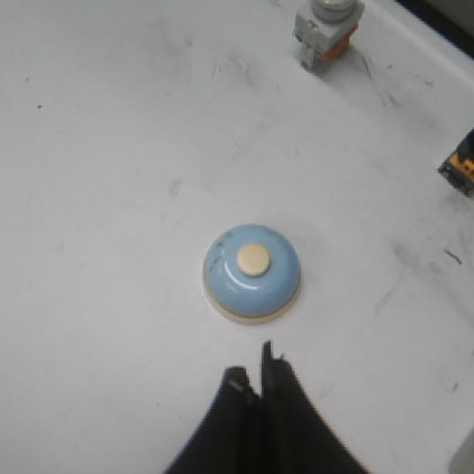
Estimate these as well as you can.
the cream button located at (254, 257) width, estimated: 1.9 centimeters
